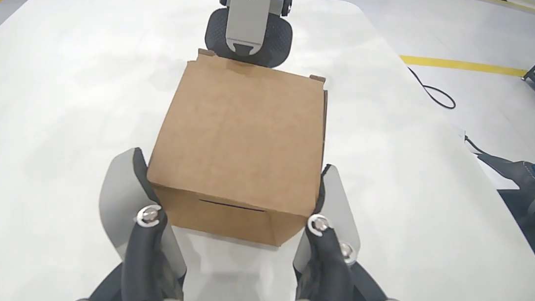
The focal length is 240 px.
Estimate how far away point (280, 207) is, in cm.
10.0
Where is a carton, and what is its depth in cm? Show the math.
Pixel: (241, 134)
Endpoints: (160, 131), (322, 169)
Size in the image = √((322 − 160)² + (169 − 131)²) = 166 px
Actual size ≈ 8.0 cm
Distance = focal length × actual size / size in the image = 240 × 8.0 / 166 = 11.6 cm
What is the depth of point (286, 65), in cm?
31.1
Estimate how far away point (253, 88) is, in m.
0.130
